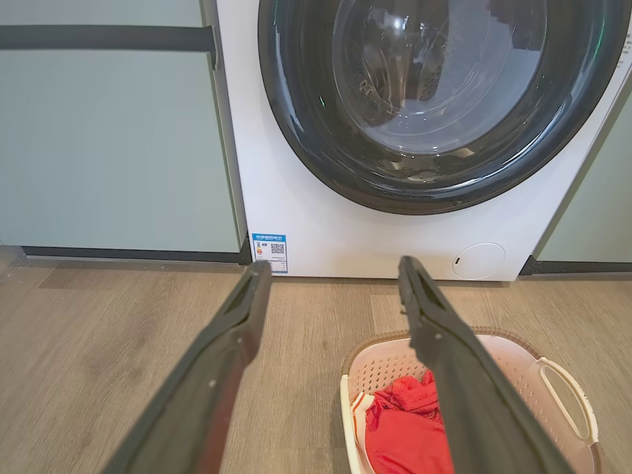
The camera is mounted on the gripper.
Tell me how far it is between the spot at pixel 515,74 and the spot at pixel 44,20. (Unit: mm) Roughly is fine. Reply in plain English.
About 659mm apart.
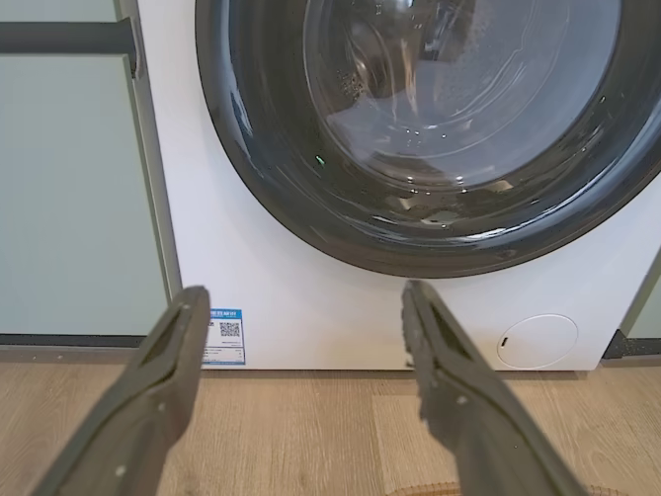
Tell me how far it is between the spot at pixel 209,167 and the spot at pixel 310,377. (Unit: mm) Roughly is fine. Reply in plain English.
About 373mm apart.
